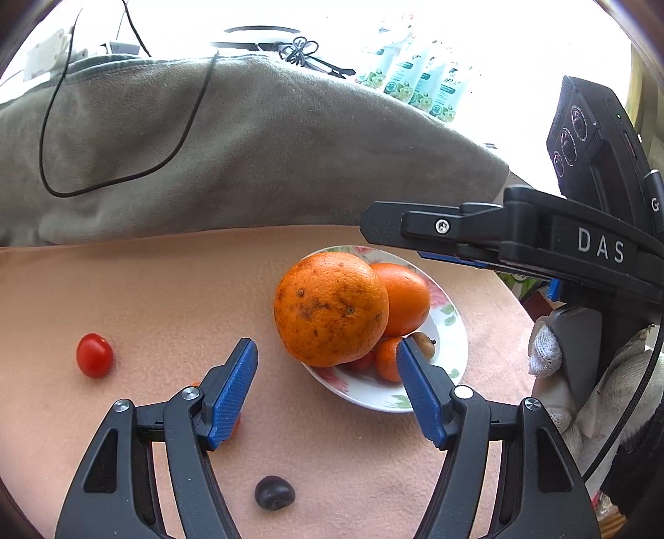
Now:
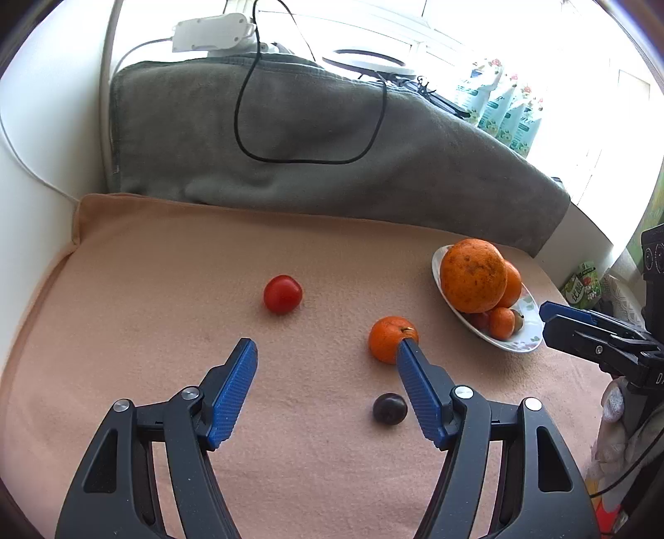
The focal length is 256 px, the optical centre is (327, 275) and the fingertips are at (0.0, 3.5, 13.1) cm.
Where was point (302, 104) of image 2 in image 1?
[102, 113]
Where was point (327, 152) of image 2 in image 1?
[147, 160]
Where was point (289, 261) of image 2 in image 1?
[110, 306]
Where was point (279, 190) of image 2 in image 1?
[104, 218]
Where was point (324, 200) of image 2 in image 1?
[150, 220]
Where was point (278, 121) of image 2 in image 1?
[85, 140]
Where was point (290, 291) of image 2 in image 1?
[96, 353]
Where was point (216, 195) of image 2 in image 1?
[58, 233]
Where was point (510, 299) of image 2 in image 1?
[407, 323]
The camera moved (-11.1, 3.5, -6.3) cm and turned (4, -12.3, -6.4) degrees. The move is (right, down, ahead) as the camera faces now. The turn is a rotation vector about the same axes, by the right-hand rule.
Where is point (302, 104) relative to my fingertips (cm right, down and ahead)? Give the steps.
In image 1: (102, 113)
Lens distortion: too large to triangulate
Depth by eye ≈ 21.9 cm
Right of the camera ≈ -2.6 cm
Down from the camera ≈ -17.6 cm
From the fingertips = (right, down, depth) − fingertips = (-2.6, -17.6, 21.9) − (0.0, 3.5, 13.1) = (-2.6, -21.1, 8.8) cm
Between the fingers? no
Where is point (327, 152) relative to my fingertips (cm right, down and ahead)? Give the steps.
In image 1: (147, 160)
Lens distortion: too large to triangulate
Depth by eye ≈ 26.5 cm
Right of the camera ≈ 0.0 cm
Down from the camera ≈ -13.9 cm
From the fingertips = (right, down, depth) − fingertips = (0.0, -13.9, 26.5) − (0.0, 3.5, 13.1) = (0.0, -17.4, 13.4) cm
Between the fingers? no
